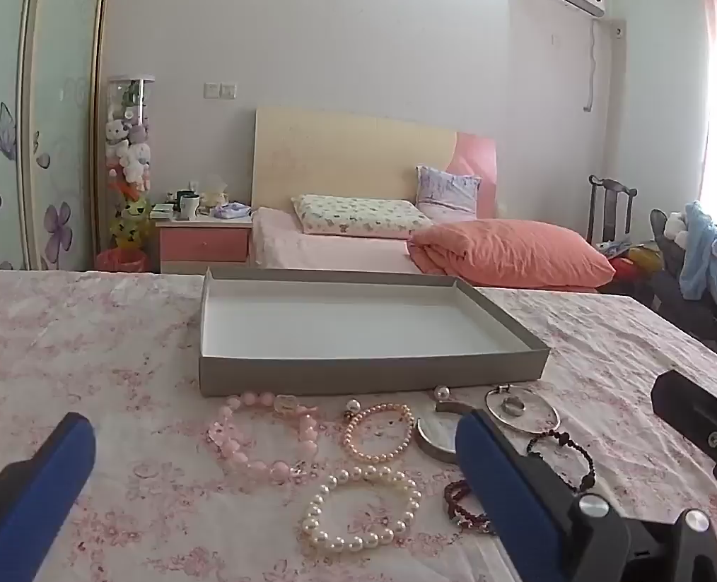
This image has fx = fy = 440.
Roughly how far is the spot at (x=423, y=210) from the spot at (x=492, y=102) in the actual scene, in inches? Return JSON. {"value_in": 37.7}
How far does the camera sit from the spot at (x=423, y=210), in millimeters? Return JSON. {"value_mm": 2377}
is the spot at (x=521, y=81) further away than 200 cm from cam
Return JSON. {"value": true}
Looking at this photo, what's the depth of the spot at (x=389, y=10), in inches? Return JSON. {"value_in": 85.8}
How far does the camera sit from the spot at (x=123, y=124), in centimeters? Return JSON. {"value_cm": 180.4}
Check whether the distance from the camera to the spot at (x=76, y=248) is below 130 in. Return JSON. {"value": true}
